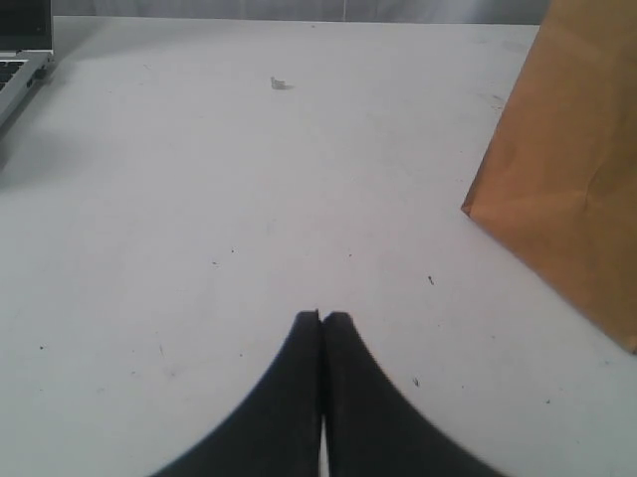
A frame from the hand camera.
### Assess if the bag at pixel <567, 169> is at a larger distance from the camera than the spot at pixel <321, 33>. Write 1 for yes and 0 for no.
0

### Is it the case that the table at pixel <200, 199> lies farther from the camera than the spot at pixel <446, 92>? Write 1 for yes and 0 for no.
0

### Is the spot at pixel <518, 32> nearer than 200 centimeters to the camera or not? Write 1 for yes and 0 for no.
1

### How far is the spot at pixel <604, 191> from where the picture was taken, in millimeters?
255 millimeters

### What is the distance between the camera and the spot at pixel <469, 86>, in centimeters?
53.7 centimeters

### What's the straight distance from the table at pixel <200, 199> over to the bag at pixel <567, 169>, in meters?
0.241 meters

